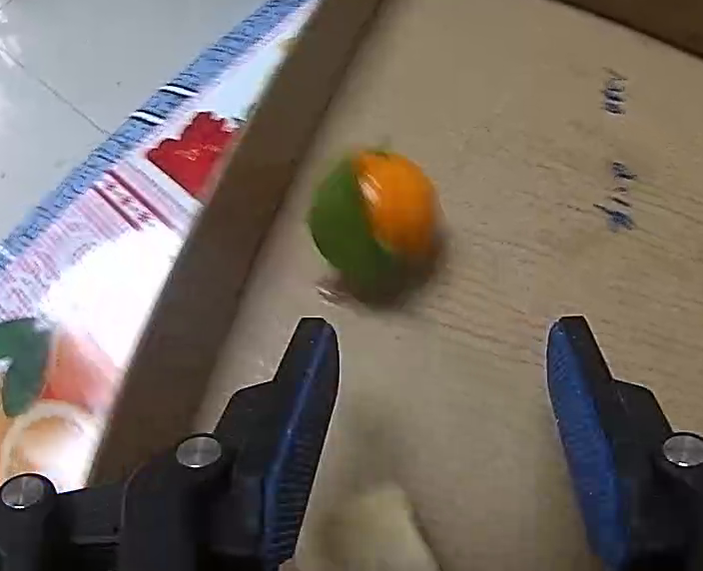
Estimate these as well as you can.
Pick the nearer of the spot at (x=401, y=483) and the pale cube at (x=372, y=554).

pale cube at (x=372, y=554)

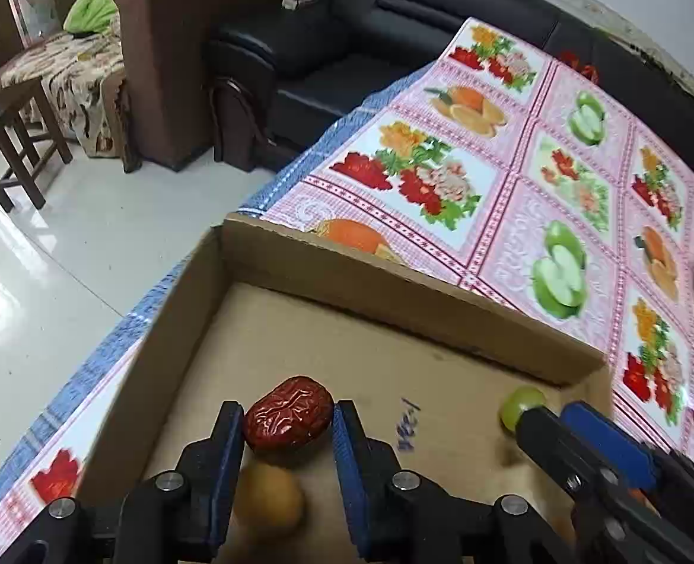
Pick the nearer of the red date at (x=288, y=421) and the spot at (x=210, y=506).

spot at (x=210, y=506)

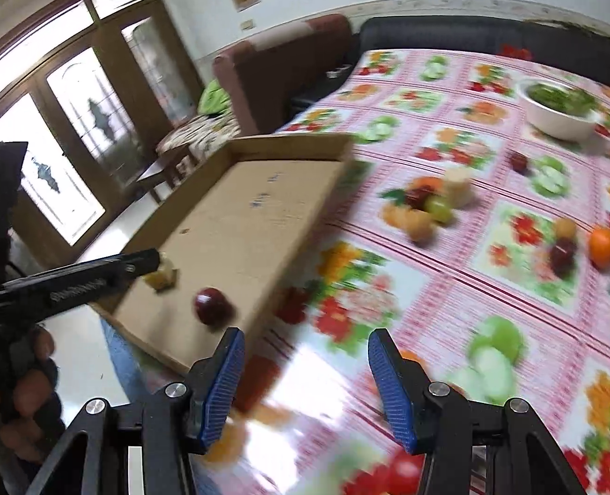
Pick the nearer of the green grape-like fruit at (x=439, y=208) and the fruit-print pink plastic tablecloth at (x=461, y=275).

fruit-print pink plastic tablecloth

